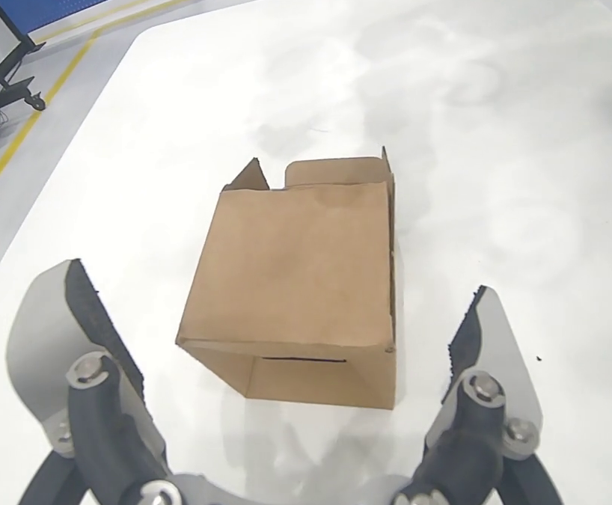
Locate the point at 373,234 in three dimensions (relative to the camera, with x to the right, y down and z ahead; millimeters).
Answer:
(27, -7, 145)

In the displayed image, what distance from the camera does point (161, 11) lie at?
2599mm

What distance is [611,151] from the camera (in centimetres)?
25.1

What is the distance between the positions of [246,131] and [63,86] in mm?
2589

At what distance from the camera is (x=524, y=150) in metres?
0.267

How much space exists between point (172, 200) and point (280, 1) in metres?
0.392

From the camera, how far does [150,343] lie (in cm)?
22.6

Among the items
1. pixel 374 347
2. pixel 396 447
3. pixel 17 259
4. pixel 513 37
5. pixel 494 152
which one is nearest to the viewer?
pixel 374 347

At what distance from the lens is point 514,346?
3.78 inches

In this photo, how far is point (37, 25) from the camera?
278.9cm

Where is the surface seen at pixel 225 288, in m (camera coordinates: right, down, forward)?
(-0.032, 0.014, 0.142)

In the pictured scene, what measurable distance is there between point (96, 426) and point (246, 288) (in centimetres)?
8.1

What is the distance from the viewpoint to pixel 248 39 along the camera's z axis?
46.9cm

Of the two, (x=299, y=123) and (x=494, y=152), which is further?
(x=299, y=123)

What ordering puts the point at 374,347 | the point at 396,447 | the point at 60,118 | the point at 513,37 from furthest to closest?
the point at 60,118, the point at 513,37, the point at 396,447, the point at 374,347

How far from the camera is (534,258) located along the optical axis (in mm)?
213

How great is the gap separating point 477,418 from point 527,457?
0.053 feet

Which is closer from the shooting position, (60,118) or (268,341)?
(268,341)

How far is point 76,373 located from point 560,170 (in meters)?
0.298

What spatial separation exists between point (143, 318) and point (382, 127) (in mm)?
244

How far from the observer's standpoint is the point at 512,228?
0.749 feet

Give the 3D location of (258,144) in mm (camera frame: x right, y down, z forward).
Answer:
(-44, -99, 332)

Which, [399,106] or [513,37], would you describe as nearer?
[399,106]
